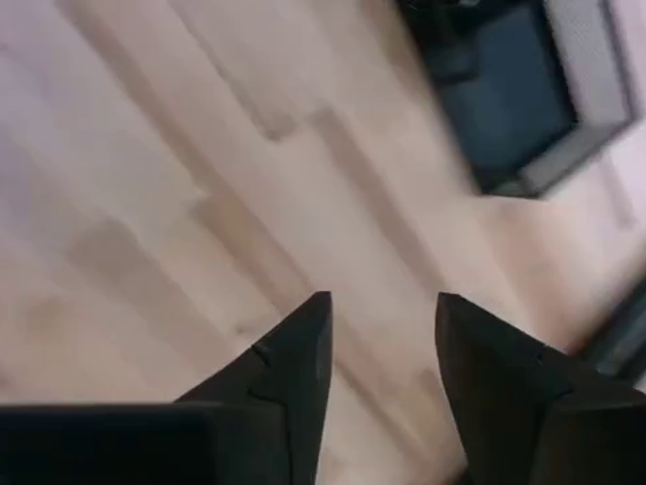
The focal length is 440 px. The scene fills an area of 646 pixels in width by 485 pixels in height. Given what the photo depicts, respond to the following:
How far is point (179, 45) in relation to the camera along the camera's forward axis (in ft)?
0.724

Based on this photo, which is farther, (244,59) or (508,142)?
(508,142)

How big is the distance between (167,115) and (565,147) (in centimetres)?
25.5

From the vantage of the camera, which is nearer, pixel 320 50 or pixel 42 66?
pixel 42 66

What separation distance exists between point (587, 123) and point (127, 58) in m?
0.301

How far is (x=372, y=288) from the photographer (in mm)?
281

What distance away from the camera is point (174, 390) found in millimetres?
248

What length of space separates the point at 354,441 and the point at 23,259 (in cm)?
22.1

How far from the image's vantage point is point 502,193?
0.906 ft

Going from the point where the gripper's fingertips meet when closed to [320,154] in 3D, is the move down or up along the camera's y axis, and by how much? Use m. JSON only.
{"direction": "up", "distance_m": 0.069}

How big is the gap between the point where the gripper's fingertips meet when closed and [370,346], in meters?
0.187

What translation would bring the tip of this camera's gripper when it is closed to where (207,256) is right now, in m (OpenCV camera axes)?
(-0.080, -0.011, 0.134)

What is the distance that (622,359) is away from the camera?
1.205 feet

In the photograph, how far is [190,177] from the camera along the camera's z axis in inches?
9.15

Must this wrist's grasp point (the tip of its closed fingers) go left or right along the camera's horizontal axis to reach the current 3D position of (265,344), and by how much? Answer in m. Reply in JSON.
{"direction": "left", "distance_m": 0.028}

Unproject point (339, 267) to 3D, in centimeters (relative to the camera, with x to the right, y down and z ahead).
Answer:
(1.1, 1.5, 27.0)

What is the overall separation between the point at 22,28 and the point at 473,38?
24.1 centimetres

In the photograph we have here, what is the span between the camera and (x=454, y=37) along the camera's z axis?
10.47 inches

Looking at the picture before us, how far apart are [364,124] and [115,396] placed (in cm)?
20.4

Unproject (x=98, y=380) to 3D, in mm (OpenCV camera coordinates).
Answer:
(-116, 71, 234)

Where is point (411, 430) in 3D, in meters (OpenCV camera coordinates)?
(0.064, 0.135, 0.310)

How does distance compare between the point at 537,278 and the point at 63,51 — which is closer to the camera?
the point at 63,51

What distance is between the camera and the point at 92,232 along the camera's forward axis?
0.222 metres

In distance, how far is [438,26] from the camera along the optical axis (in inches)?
10.25

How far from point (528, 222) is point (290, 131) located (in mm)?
191

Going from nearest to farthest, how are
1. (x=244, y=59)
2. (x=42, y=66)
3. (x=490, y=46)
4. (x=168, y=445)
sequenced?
(x=168, y=445)
(x=42, y=66)
(x=244, y=59)
(x=490, y=46)

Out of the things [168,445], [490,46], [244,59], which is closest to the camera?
[168,445]
